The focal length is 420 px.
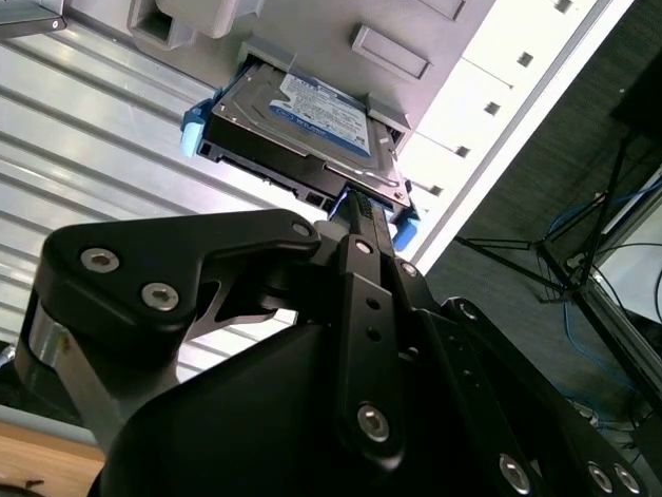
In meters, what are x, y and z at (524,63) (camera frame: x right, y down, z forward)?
(0.144, -0.137, 0.307)

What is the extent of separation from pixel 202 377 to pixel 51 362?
35 millimetres

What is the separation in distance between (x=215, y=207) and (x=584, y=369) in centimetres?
177.8

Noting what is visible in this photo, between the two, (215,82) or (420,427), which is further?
(215,82)

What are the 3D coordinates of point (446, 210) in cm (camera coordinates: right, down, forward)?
(10.5, -3.4, 37.8)

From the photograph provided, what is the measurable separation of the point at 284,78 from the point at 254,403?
236 mm

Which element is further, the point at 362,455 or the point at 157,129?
the point at 157,129

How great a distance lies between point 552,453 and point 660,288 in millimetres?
1525

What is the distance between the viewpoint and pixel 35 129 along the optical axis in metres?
0.338

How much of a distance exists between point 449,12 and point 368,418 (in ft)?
0.951

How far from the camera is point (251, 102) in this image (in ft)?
0.659

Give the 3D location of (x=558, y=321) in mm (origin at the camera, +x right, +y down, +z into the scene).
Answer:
(834, 267, 1525)

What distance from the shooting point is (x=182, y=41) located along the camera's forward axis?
27.8cm

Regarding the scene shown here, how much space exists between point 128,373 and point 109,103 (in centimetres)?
32.3

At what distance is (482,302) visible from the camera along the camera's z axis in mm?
1484

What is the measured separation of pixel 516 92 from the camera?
12.53 inches

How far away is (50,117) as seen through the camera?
33.4 centimetres

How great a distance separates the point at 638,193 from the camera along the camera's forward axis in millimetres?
998

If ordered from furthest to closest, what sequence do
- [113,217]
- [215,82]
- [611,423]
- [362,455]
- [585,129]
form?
1. [611,423]
2. [585,129]
3. [113,217]
4. [215,82]
5. [362,455]

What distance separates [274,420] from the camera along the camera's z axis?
65mm

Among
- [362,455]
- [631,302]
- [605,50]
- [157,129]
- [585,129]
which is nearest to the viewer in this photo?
[362,455]

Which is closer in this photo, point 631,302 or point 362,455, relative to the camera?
point 362,455

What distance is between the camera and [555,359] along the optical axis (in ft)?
5.341
